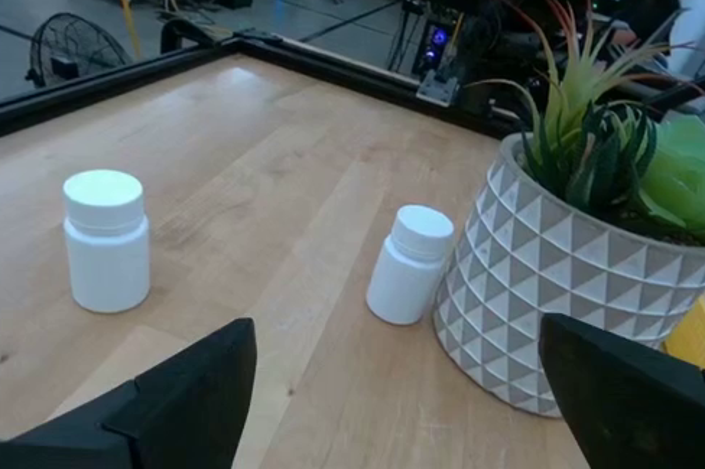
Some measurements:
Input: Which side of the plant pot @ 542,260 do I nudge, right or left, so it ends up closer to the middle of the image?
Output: right
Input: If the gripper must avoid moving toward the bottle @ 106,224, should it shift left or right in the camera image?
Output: right
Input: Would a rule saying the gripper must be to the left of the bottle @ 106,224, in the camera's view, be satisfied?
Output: no
